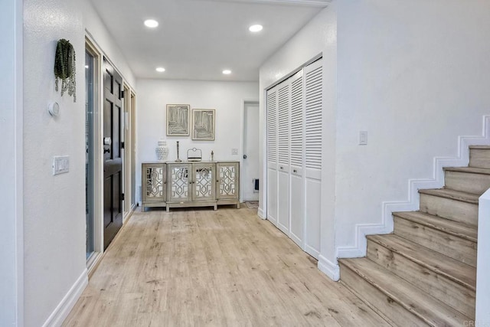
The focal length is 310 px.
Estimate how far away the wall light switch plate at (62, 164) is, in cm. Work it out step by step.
Edge pixels: (61, 155), (61, 174)
Real span ≈ 11.4 cm
Span in the image = 174 - 155 = 19 px
Distance = focal length × real span / span in the image = 310 × 11.4 / 19 = 186.0 cm
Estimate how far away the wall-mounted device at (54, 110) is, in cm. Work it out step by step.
Edge pixels: (54, 101), (54, 117)
Real span ≈ 8.8 cm
Span in the image = 117 - 101 = 16 px
Distance = focal length × real span / span in the image = 310 × 8.8 / 16 = 170.5 cm
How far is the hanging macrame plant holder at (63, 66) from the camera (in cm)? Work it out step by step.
Edge pixels: (62, 38), (62, 96)
Real span ≈ 34.8 cm
Span in the image = 96 - 38 = 58 px
Distance = focal length × real span / span in the image = 310 × 34.8 / 58 = 186.0 cm
